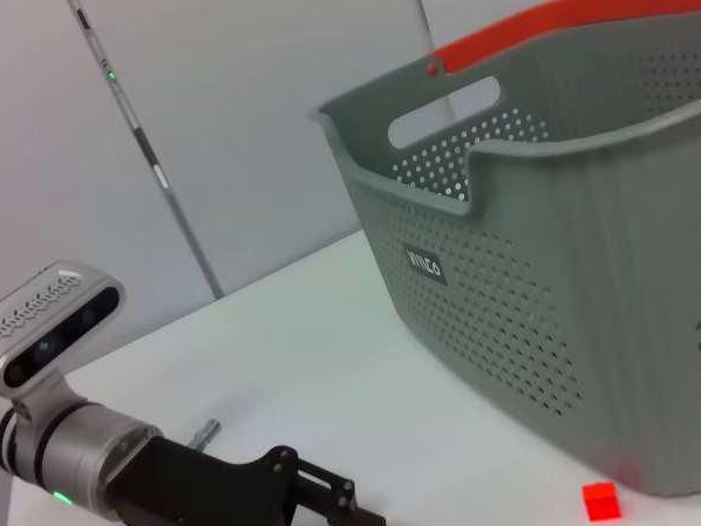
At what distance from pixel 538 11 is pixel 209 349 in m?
0.452

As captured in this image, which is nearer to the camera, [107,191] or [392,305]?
[392,305]

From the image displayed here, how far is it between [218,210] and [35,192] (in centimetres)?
19.4

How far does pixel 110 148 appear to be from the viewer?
0.773 meters

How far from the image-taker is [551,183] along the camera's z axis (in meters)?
0.292

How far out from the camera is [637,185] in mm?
276

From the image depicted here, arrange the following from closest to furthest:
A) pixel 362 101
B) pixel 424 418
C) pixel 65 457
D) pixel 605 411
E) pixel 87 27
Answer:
pixel 605 411 → pixel 65 457 → pixel 424 418 → pixel 362 101 → pixel 87 27

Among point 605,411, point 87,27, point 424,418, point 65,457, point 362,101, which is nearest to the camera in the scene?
point 605,411

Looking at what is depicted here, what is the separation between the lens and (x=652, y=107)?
1.897 ft

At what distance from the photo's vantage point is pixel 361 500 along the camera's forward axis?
0.446 m

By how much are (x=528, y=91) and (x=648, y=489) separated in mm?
392

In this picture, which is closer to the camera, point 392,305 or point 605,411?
point 605,411

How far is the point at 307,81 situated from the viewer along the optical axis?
2.716ft

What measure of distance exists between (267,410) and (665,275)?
36.9 centimetres

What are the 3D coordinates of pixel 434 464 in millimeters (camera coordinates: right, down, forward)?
(53, 128, 452)

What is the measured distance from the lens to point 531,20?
629mm

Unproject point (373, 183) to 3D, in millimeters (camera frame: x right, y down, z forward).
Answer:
(15, -52, 465)

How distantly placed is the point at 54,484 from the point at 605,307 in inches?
12.47

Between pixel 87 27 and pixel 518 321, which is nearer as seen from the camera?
pixel 518 321

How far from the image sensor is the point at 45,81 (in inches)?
28.85

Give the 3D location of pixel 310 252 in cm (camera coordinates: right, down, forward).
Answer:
(-5.1, -1.3, 88.8)

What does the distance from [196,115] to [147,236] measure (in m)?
0.148

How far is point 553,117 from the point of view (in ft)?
2.148
